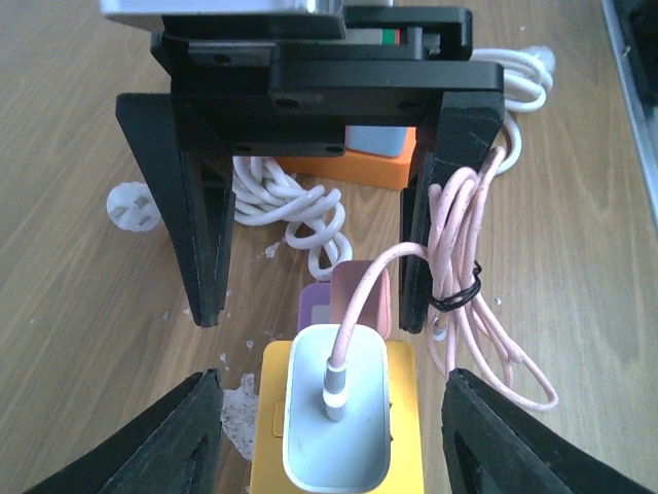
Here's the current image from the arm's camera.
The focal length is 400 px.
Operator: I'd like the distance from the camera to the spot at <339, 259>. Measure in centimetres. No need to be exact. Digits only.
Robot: 26
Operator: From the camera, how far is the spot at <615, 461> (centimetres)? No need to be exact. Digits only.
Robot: 21
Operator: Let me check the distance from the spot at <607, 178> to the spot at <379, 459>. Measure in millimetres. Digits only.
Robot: 297
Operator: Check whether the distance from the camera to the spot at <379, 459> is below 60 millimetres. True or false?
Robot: False.
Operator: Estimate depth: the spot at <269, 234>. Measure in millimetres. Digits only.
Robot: 292
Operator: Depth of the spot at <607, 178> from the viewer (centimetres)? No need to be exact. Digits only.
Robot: 30
